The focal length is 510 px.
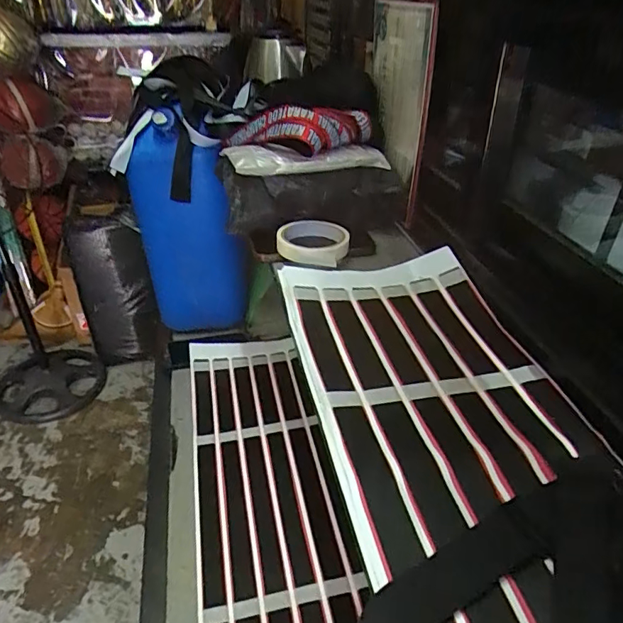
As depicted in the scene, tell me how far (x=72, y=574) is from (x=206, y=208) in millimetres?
1205

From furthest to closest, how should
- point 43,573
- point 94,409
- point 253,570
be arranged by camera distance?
point 94,409 → point 43,573 → point 253,570

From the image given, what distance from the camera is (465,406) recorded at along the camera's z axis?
0.438 metres

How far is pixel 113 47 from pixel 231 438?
92.53 inches

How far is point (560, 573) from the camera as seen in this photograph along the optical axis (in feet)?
0.982

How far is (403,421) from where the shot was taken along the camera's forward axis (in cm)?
41.4

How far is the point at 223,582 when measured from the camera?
1.961ft

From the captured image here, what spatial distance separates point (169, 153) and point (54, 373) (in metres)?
1.597

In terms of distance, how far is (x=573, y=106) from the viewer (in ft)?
1.966

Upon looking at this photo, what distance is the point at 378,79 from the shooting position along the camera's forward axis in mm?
870

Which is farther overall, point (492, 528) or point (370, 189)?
point (370, 189)

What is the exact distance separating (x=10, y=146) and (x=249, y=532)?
7.211 feet

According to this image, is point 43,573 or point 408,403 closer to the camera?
point 408,403

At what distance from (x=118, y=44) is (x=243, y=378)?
7.379 ft

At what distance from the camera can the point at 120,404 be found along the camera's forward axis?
78.92 inches

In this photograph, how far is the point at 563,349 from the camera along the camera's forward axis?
1.516ft

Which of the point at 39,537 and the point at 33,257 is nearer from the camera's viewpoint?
the point at 39,537

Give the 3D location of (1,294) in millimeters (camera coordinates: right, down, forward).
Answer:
(-1537, -83, 2502)

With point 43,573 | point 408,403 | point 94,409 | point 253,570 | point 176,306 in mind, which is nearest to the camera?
point 408,403

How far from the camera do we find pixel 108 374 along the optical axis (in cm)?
217.5

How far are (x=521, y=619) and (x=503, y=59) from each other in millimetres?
433

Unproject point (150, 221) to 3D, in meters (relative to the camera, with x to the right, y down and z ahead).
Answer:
(-0.297, -0.167, 0.932)

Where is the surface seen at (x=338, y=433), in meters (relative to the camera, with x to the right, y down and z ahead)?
(0.021, 0.095, 0.392)
